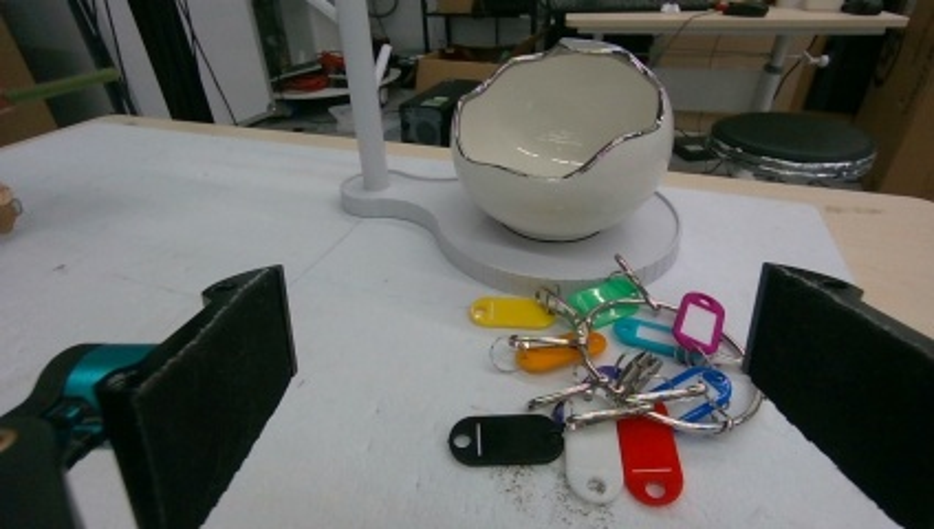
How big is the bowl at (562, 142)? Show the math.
True size ≈ 12.6 cm
Edges: (461, 184), (668, 98)
Apparent size = √((668 - 461)² + (184 - 98)²) = 224 px
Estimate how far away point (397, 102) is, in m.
3.014
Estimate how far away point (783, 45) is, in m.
1.555
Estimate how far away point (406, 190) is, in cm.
37.2
